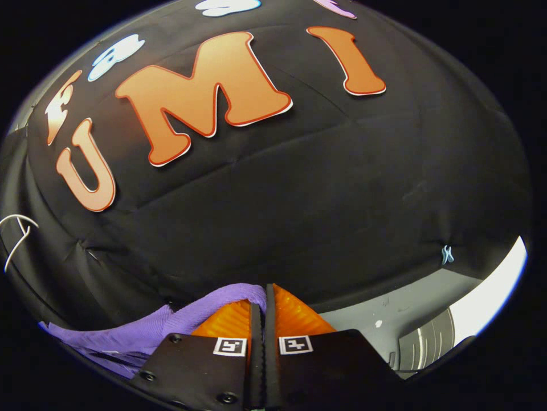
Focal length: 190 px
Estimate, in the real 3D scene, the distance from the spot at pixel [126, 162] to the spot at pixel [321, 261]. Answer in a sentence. A string stretched from the spot at pixel [126, 162] to the spot at pixel [321, 261] would measure 74.7 cm.
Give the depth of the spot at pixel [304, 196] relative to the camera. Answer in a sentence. The estimated depth of the spot at pixel [304, 196] from the camera is 49.4 cm.
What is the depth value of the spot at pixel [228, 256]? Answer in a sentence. The spot at pixel [228, 256] has a depth from the camera of 56.9 cm.
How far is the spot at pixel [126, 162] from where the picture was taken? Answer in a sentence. The camera is separated from the spot at pixel [126, 162] by 35.5 cm.
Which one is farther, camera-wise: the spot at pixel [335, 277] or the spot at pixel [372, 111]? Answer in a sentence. Between the spot at pixel [372, 111] and the spot at pixel [335, 277], the one that lies farther from the camera is the spot at pixel [335, 277].
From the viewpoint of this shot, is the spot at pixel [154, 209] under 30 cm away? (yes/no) No.
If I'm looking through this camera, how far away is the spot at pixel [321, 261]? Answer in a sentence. The distance between the lens and the spot at pixel [321, 261] is 64.9 cm.
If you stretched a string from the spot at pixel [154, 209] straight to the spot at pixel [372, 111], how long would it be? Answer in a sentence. The straight-line distance between the spot at pixel [154, 209] and the spot at pixel [372, 111] is 71.0 cm.
